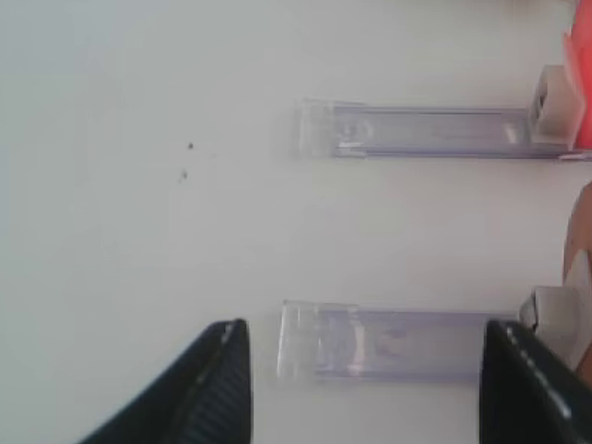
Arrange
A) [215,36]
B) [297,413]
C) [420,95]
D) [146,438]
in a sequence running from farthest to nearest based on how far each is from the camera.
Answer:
[215,36] > [420,95] > [297,413] > [146,438]

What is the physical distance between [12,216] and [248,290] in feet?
0.431

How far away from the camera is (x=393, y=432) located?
30.9 centimetres

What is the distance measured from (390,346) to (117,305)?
0.129m

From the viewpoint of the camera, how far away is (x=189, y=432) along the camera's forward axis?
8.6cm

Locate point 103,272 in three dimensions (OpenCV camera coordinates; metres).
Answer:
(-0.093, 0.024, 0.364)

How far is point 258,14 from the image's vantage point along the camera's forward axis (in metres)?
0.460

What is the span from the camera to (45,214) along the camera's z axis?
0.387m

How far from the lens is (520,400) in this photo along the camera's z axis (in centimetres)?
9.4

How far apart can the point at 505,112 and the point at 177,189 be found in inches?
7.28

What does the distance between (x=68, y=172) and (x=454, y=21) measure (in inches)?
9.62

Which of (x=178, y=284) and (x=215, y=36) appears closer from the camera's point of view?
(x=178, y=284)

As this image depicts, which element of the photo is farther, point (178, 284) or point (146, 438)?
point (178, 284)

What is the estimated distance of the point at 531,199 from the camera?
36.6cm

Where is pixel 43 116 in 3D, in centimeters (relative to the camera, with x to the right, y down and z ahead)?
(-14.1, -6.0, 42.4)

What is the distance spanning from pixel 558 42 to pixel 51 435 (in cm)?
34.2

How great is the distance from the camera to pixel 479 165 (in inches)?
15.01

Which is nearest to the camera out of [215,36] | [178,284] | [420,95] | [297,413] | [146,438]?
[146,438]

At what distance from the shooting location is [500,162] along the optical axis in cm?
38.0

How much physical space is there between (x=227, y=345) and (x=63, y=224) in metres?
0.297

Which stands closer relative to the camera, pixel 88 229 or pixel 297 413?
pixel 297 413

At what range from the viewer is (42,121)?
0.422 meters

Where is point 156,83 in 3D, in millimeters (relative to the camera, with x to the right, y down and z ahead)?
(-81, -81, 432)
